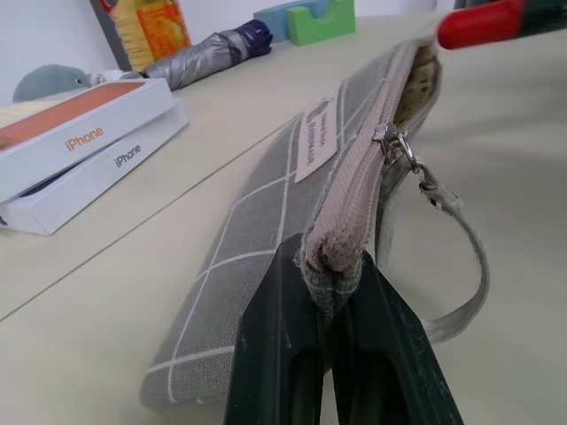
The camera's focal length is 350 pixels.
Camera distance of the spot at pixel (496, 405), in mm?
95
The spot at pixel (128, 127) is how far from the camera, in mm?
286
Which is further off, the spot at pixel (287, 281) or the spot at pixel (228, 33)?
spot at pixel (228, 33)
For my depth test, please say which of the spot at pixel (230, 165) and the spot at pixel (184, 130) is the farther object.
spot at pixel (184, 130)
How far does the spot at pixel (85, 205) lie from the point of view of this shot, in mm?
257
